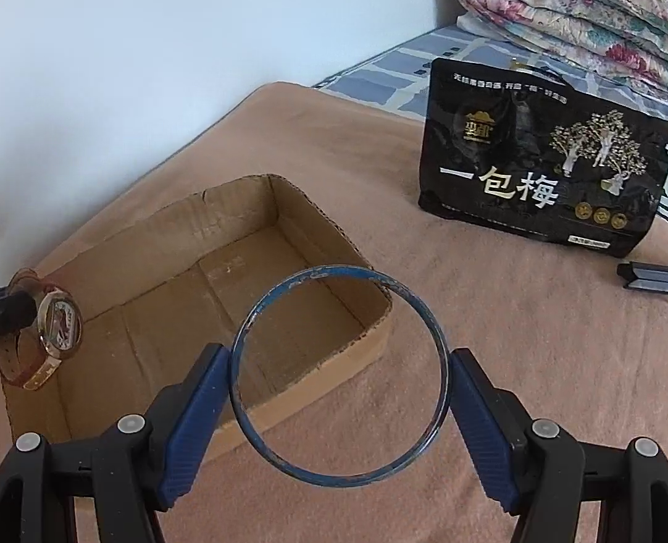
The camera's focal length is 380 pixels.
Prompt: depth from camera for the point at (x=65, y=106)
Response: About 29.9 centimetres.

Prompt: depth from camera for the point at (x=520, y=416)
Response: About 8.1 centimetres.

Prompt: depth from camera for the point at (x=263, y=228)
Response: About 33.7 centimetres.

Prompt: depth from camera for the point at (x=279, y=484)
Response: About 21.0 centimetres.

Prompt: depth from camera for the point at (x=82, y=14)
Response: About 25.7 centimetres.

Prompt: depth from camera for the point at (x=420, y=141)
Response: About 42.6 centimetres.

